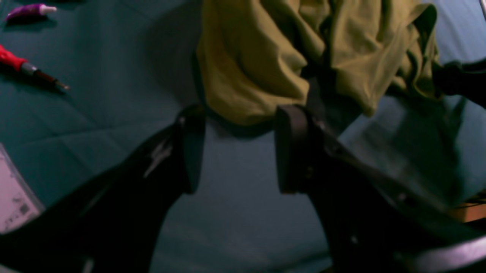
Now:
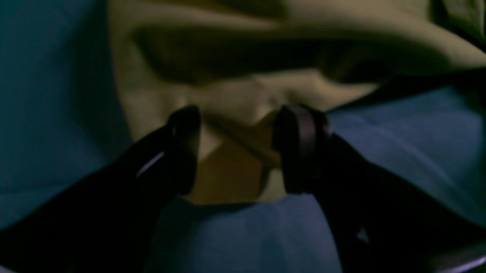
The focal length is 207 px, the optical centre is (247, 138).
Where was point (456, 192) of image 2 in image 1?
[381, 123]
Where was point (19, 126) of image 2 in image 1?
[126, 87]
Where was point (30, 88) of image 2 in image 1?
[135, 67]
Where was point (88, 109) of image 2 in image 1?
[174, 79]
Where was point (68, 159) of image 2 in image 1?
[159, 106]
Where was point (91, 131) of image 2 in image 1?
[176, 91]
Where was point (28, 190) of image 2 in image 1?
[128, 125]
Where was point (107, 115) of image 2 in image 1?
[186, 82]
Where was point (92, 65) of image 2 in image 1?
[177, 57]
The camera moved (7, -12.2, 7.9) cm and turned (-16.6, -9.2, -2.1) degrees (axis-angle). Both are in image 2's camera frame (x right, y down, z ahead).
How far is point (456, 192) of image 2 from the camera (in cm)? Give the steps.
Same point in image 1: (381, 123)
Lens distortion: small
Without the rotation = (381, 123) rotated by (16.6, 9.2, 2.1) degrees = (448, 60)
Disparity in y = 60 - 192 = -132 px
Pixels from centre = 60 - 138 = -78 px
Depth = (focal length * move down - pixels from centre * move ahead) / disparity = (207 * (-12.2) - (-78) * 7.9) / (-132) = (-2525.4 - (-616.2)) / (-132) = -1909.2 / (-132) = 14.5 cm
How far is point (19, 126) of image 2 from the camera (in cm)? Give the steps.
Same point in image 1: (126, 87)
Lens distortion: too large to triangulate
Depth by eye ≈ 14.9 cm
